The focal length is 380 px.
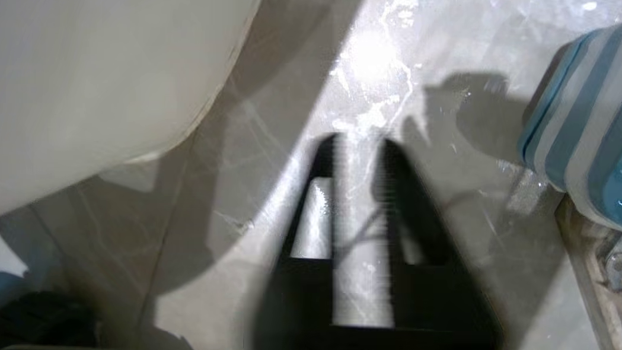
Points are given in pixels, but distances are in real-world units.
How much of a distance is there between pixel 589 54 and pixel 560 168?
75 millimetres

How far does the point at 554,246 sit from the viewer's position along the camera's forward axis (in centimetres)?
34.1

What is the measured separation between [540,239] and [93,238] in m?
0.468

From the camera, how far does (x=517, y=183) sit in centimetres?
33.6

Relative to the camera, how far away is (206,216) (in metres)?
0.405

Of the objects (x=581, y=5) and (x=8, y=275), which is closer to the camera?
(x=581, y=5)

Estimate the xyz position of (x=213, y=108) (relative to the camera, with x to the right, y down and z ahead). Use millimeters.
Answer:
(-99, -67, 387)

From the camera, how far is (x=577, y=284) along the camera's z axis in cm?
34.3

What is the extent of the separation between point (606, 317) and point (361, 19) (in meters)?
0.345

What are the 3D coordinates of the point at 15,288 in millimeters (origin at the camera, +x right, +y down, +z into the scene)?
(-356, 136, 465)

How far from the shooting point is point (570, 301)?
349mm

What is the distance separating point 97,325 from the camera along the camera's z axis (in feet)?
1.475

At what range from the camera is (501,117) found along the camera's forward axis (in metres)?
0.326

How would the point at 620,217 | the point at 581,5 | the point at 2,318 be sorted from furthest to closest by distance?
the point at 2,318
the point at 581,5
the point at 620,217

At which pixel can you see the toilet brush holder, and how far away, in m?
(611, 129), 0.175 m

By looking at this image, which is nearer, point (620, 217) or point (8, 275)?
point (620, 217)

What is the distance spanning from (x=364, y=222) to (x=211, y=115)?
187mm

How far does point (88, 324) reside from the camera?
17.24 inches
